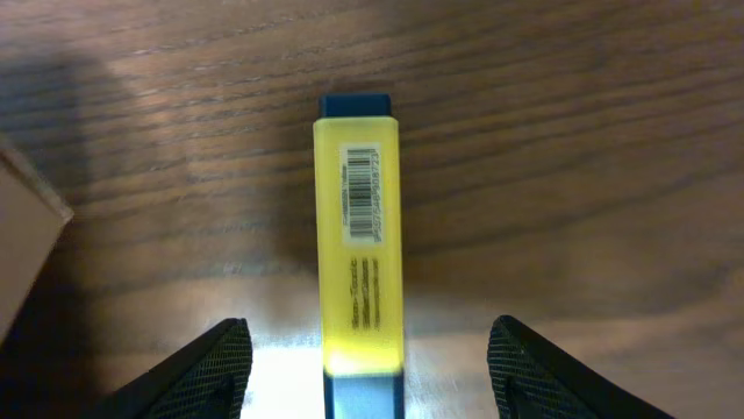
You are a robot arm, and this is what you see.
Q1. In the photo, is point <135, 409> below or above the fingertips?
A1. Below.

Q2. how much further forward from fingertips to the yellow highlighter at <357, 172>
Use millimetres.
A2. 31

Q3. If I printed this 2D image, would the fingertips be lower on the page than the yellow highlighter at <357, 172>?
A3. Yes.

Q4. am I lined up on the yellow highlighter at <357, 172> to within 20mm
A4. No.

